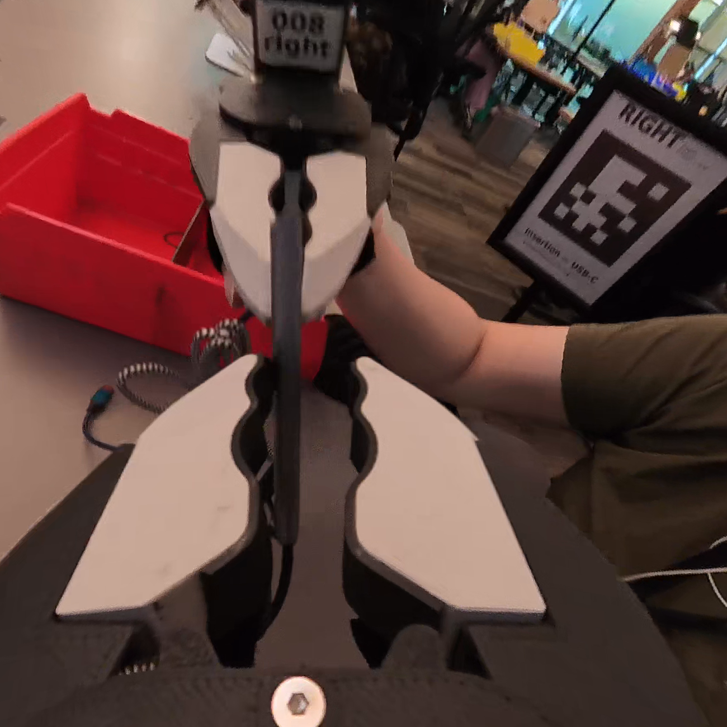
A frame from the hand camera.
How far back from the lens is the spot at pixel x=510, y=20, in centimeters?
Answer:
441.6 cm
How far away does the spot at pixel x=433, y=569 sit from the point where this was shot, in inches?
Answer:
2.7 in
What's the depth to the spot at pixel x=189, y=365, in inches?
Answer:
16.0 in
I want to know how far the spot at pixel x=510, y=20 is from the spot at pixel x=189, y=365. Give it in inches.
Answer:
205.1 in
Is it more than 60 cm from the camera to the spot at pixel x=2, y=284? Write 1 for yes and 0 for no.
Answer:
0
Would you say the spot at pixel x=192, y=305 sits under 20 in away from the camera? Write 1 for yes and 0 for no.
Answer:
1
